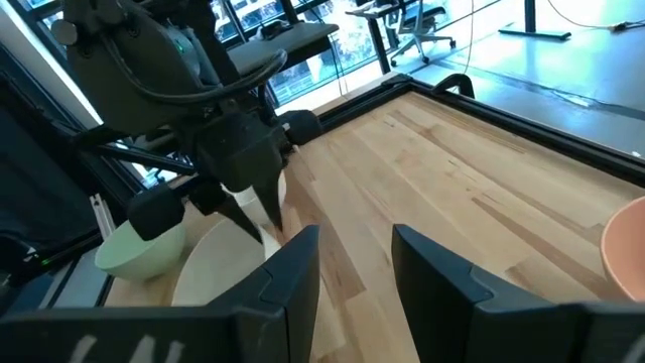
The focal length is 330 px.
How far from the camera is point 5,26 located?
266.7 cm

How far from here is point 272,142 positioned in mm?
252

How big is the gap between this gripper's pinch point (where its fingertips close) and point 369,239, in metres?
0.35

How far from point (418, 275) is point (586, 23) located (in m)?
3.58

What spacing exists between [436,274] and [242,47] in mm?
1553

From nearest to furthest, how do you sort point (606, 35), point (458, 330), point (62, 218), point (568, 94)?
point (458, 330) < point (568, 94) < point (606, 35) < point (62, 218)

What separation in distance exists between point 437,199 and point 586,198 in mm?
167

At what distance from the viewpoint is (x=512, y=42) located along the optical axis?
2.96m

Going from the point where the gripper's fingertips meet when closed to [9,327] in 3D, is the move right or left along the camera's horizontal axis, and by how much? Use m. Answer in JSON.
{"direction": "left", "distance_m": 0.045}

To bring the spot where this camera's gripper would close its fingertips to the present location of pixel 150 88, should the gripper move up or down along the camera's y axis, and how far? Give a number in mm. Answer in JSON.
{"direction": "up", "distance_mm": 74}

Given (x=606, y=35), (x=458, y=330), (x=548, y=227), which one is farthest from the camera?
(x=606, y=35)

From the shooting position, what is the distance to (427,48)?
3604mm

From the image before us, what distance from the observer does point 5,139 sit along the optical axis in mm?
2426

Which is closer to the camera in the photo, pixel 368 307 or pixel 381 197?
pixel 368 307

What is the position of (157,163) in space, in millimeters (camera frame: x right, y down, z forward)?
(-380, -44, 728)

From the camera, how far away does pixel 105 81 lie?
0.18m

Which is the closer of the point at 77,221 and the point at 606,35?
the point at 606,35

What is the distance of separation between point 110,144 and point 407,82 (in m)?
0.69

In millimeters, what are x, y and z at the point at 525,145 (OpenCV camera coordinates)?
(293, -56, 483)

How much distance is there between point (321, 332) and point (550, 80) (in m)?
2.57

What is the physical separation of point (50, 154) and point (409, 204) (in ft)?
2.22

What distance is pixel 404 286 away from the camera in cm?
9.3

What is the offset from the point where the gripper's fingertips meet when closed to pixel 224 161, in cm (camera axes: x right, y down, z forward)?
(-8.5, -3.4, 12.7)

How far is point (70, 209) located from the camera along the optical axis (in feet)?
9.07

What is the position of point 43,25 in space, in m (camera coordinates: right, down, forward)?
(-2.645, -1.467, 3.026)

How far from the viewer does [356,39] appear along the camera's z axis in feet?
11.43

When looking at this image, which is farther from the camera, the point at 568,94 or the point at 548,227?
the point at 568,94
